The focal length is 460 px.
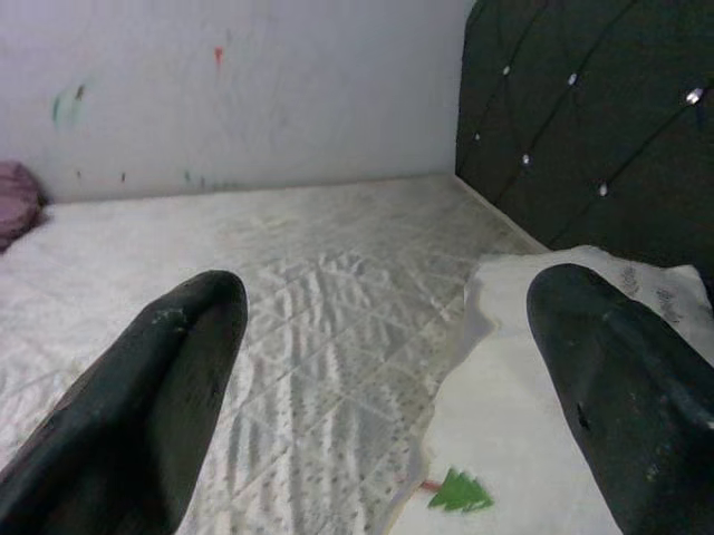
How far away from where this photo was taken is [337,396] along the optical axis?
632mm

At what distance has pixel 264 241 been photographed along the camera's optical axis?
1.073 meters

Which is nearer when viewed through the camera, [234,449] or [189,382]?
[189,382]

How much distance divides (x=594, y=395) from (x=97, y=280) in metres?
1.030

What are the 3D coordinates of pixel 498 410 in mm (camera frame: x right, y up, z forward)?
(126, -133, 419)

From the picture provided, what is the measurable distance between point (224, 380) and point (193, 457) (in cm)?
2.0

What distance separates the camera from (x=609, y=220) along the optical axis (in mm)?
798

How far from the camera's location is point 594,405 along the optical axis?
78 mm

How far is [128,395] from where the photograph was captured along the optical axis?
59 millimetres

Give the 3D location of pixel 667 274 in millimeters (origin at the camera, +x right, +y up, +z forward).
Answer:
(417, -11, 617)

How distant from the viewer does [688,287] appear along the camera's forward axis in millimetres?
609

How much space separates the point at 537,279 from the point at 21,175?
4.999 feet

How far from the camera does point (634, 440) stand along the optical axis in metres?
0.067

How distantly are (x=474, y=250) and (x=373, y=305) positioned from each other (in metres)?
0.313

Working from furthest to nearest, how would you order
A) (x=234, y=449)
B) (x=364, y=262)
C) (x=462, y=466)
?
1. (x=364, y=262)
2. (x=234, y=449)
3. (x=462, y=466)

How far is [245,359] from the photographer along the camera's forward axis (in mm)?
702

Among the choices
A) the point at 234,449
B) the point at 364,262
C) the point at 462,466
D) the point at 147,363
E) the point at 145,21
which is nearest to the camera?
the point at 147,363

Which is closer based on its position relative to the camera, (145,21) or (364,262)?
(364,262)

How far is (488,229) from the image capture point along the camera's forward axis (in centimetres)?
110.2

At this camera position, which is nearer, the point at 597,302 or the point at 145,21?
the point at 597,302

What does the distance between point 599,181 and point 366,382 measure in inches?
21.69

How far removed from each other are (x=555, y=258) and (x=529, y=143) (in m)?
0.457

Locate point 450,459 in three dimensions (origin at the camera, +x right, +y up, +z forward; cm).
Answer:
(7.7, -16.8, 39.5)
